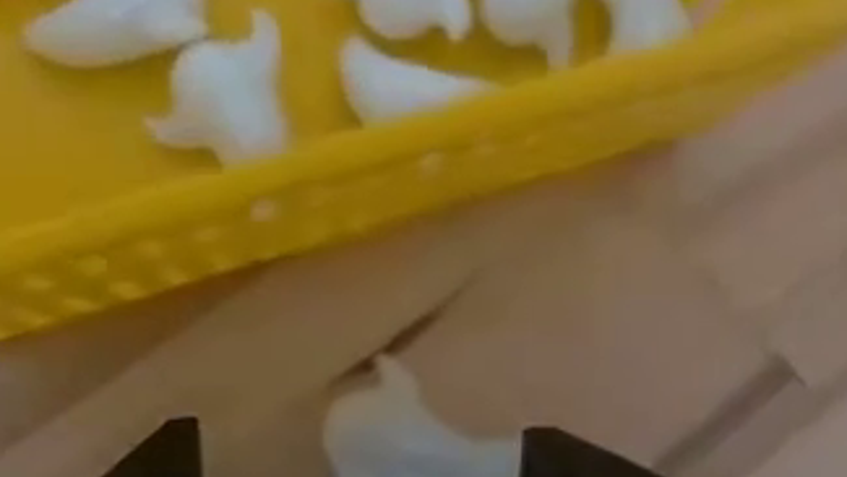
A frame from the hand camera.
**Question:** Moving the yellow bin at pixel (14, 267) away from the photo's centre by pushing: which side is the pusher on, right or left?
**Answer:** Right.

**Question:** For someone facing the lens head-on, which arm, right or left, could reach the yellow bin at pixel (14, 267) without crossing their body?
**Answer:** Right.

